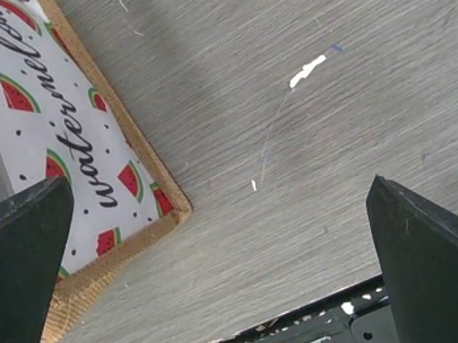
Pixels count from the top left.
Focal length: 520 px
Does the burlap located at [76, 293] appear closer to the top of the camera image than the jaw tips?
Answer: no
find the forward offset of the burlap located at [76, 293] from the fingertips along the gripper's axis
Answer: 2.7 cm
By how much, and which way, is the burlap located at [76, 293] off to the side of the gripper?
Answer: left by 7.7 cm
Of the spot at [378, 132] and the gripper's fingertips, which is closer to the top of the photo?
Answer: the spot at [378, 132]
